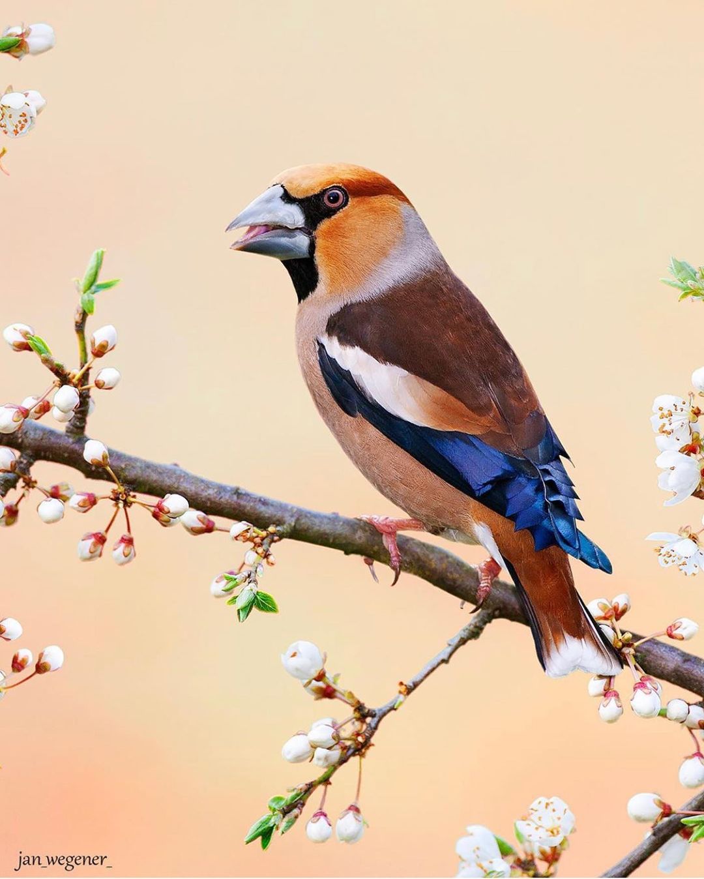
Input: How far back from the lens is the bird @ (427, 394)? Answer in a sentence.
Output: That's 41.2 centimetres.
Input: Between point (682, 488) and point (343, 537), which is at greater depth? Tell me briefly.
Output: Point (343, 537), by depth.
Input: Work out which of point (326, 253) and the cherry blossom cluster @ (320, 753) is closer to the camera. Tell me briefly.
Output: Closer: the cherry blossom cluster @ (320, 753)
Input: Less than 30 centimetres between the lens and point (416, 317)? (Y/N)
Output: N
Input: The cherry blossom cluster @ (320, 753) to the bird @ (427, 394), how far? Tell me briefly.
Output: Somewhere around 11.6 centimetres.
